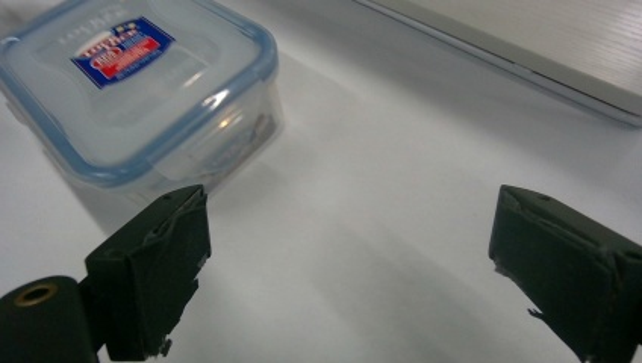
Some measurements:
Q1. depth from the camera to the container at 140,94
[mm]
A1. 126 mm

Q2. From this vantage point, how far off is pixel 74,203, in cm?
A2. 16.7 cm

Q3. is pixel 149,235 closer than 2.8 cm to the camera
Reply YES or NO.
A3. NO

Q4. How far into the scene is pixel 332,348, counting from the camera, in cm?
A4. 12.3 cm

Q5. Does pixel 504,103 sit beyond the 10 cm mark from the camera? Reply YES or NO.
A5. YES

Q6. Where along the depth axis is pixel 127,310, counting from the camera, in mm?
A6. 61 mm

